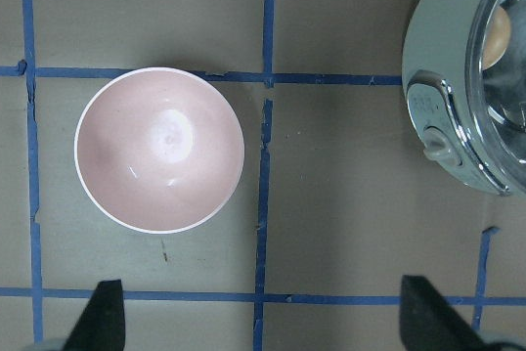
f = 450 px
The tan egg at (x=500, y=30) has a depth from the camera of 15.0 inches.
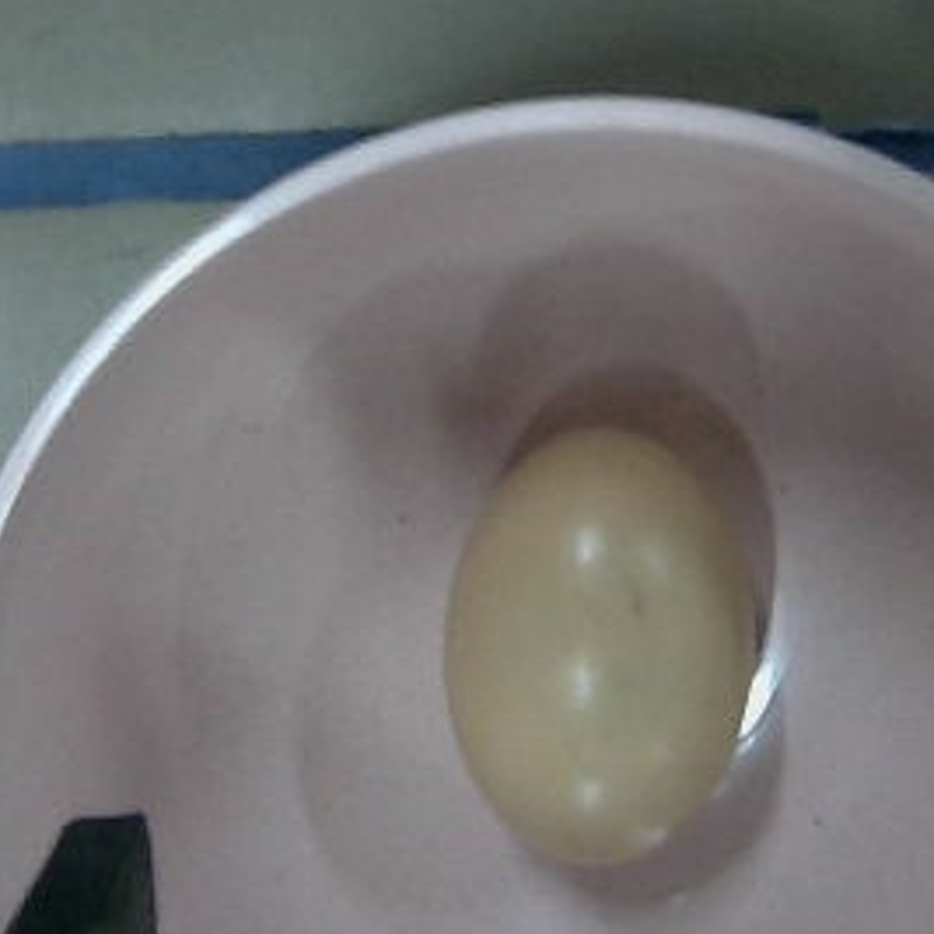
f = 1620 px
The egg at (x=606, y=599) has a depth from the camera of 8.1 inches.
